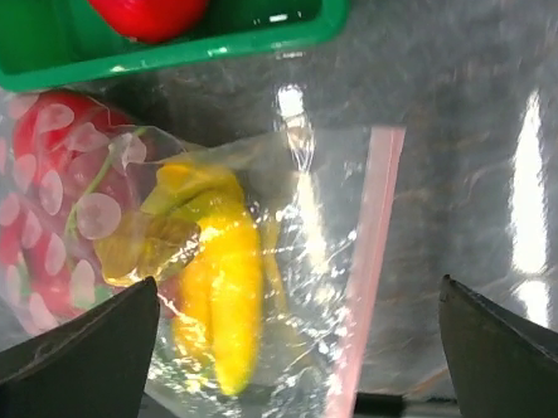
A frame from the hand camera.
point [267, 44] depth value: 26.1 cm
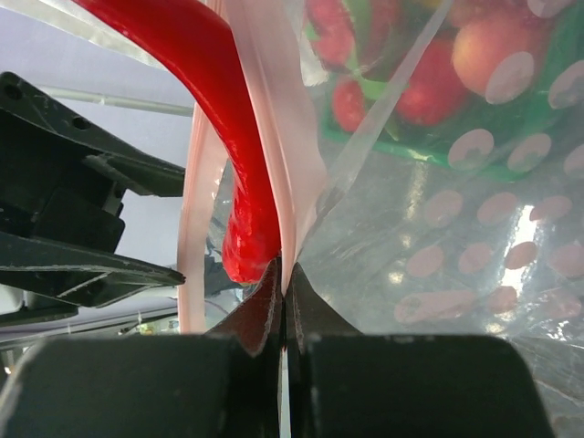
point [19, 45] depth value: 73.0 cm
